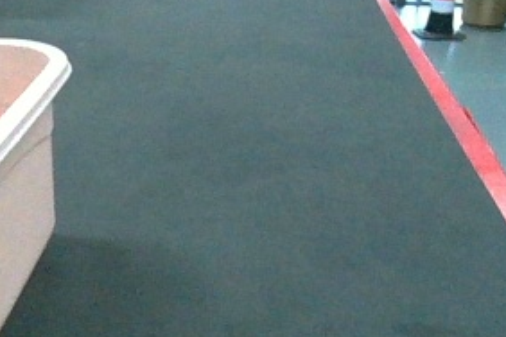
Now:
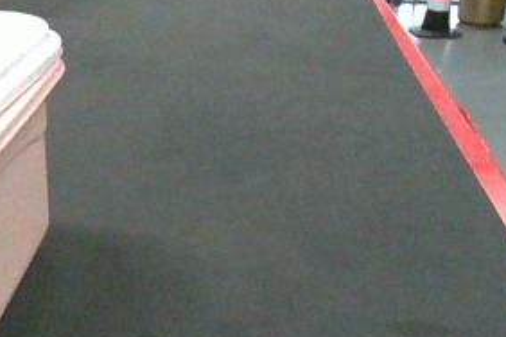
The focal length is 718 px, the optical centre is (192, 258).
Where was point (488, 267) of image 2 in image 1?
[494, 270]
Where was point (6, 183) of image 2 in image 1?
[12, 184]
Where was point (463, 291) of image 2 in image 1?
[468, 293]
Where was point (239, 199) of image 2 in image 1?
[244, 201]
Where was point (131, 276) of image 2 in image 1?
[137, 277]
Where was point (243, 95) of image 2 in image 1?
[247, 97]
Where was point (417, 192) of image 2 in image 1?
[422, 194]
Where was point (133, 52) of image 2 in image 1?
[138, 54]
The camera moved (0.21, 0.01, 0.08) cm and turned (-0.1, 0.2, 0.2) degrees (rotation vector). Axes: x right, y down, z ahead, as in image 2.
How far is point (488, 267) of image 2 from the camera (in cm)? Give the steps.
Same point in image 1: (494, 270)
Lens distortion: small
With the camera's turn undone = (494, 270) rotated by (0.1, -0.2, -0.2) degrees = (491, 268)
Parallax in x = 491 - 488 = 3 px, too small to triangulate
Depth by eye ~ 55.6 cm
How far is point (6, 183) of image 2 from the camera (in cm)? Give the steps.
Same point in image 1: (12, 184)
Lens distortion: small
With the camera's turn undone = (12, 184) rotated by (0.1, -0.2, -0.2) degrees = (9, 183)
Parallax in x = 9 - 6 = 3 px, too small to triangulate
Depth by eye ~ 44.4 cm
